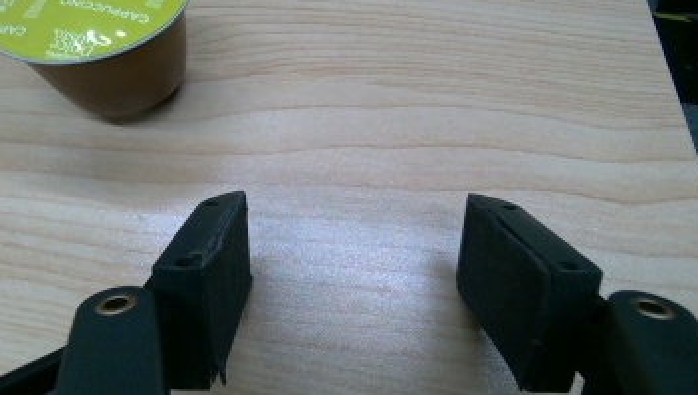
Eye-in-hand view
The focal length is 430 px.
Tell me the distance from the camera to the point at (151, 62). 4.3 inches
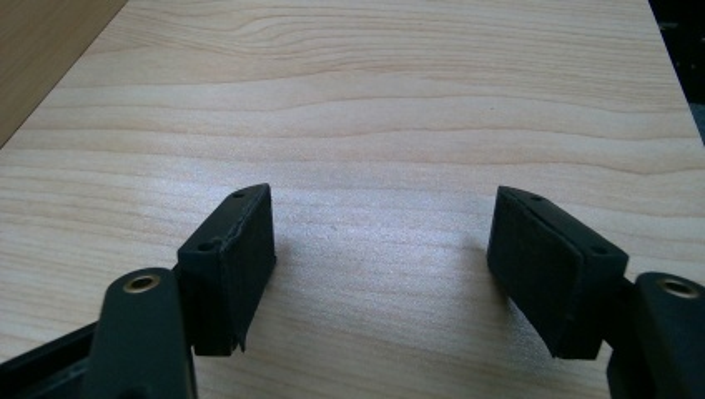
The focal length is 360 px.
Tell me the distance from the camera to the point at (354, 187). 4.6 inches
